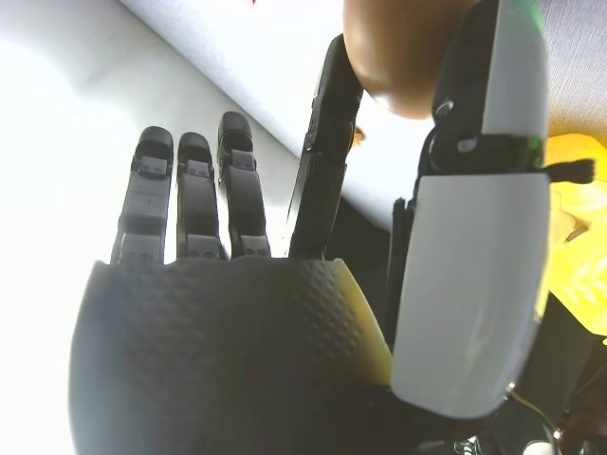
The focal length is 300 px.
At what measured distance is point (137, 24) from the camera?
0.284 m

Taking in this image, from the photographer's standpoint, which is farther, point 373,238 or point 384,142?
point 373,238

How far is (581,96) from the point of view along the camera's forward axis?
128 mm

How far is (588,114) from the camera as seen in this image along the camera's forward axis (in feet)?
0.439

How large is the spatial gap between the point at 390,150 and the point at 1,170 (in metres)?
0.332

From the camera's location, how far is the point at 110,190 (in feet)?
0.953

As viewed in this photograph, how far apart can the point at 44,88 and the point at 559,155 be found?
38.0 centimetres

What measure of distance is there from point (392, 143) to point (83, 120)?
277 mm

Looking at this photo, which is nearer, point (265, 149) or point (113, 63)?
point (113, 63)

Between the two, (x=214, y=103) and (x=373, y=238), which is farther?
(x=373, y=238)

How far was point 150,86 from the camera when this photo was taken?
0.953ft

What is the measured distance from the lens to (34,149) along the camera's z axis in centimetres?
25.0

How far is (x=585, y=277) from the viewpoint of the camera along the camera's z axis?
0.256m

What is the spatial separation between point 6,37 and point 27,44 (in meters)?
0.014

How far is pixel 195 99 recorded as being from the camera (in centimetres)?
31.2

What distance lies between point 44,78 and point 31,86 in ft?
0.041

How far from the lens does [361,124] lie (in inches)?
9.60

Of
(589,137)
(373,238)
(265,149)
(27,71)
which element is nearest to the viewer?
(589,137)

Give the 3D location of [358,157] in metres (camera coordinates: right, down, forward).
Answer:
(0.056, -0.085, 0.325)

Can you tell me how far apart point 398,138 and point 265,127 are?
189 millimetres

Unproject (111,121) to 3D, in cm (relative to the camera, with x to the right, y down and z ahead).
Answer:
(-18.4, -10.8, 27.6)

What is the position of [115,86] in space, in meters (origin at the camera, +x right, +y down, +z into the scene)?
(-0.180, -0.141, 0.275)

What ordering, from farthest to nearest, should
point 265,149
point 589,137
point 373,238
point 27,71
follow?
1. point 373,238
2. point 265,149
3. point 27,71
4. point 589,137
